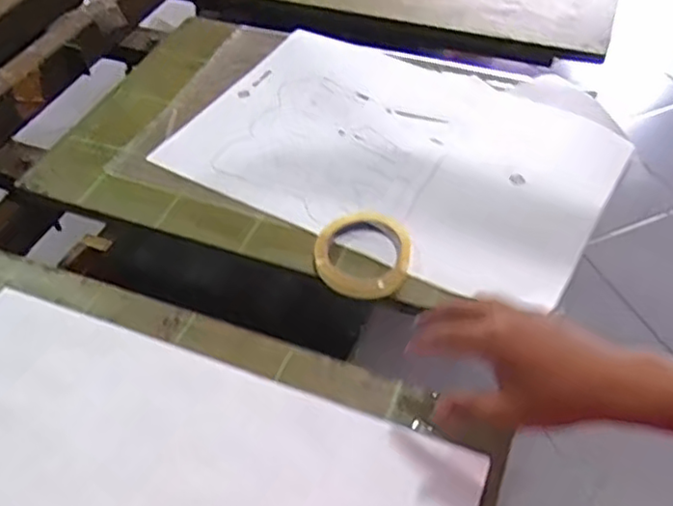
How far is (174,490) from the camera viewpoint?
1.659 feet

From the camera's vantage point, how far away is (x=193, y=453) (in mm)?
524

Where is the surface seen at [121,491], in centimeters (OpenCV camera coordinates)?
(-16.5, 18.3, 50.8)

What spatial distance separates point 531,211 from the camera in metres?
0.67

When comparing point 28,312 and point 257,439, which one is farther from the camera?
point 28,312

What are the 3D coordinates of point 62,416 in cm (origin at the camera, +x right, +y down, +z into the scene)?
(-22.8, 13.6, 55.1)

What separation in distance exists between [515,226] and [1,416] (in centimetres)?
49.9

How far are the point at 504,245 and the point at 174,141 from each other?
0.39m

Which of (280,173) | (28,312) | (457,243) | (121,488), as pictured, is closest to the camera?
(121,488)

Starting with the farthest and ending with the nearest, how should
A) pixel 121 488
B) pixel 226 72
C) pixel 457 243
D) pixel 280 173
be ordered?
pixel 226 72
pixel 280 173
pixel 457 243
pixel 121 488

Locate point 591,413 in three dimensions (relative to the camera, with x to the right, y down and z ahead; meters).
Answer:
(0.163, 0.103, 0.423)

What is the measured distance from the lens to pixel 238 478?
1.681ft

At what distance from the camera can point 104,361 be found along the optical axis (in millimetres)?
575

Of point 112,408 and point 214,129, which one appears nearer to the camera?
point 112,408

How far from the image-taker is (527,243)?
2.144 feet

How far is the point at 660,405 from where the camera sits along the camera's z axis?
0.41m

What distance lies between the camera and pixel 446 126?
2.588ft

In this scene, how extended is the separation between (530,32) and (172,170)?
0.54 metres

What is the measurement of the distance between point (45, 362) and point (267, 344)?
7.55 inches

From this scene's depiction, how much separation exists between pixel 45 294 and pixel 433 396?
0.38 meters

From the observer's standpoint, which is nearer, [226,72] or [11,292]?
[11,292]

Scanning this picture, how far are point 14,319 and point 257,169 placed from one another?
29.6 centimetres

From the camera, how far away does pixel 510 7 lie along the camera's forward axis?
3.131 ft
